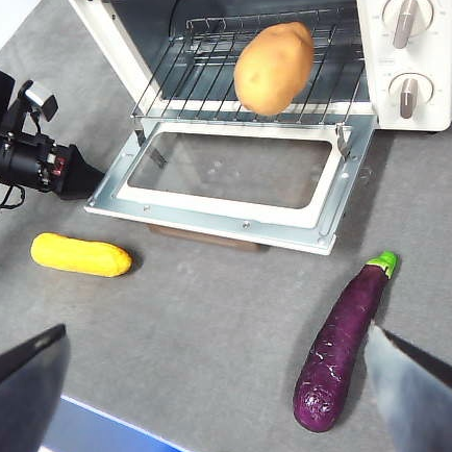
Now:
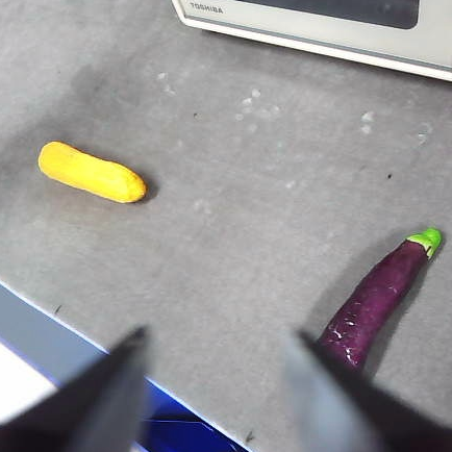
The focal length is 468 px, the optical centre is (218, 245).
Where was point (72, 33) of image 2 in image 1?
hidden
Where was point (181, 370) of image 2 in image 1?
[185, 421]
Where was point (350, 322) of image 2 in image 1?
[328, 343]
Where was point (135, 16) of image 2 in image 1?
[106, 118]
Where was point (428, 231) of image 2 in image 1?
[384, 255]
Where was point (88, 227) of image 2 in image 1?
[82, 304]
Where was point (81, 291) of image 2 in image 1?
[82, 364]
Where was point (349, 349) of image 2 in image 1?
[331, 367]
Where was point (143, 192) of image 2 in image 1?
[129, 263]
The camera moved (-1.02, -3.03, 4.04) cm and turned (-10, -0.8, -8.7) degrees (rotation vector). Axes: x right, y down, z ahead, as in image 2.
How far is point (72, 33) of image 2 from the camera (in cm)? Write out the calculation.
Match in image 1: hidden, so can't triangulate
Depth ≈ 63.1 cm
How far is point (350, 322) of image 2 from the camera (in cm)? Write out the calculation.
Match in image 1: (328, 343)
Lens distortion: small
Corrected for the turn = (328, 343) rotated by (10, 0.8, 8.7) degrees = (323, 276)
Shift in y = 276 - 322 = -46 px
Pixels from centre = 276 - 245 = 31 px
Depth = (focal length × move down - pixels from centre × move ahead) / shift = (468 × (-3.03) - 31 × 4.04) / (-46) = (-1418.04 - 125.24) / (-46) = -1543.28 / (-46) = 33.5 cm
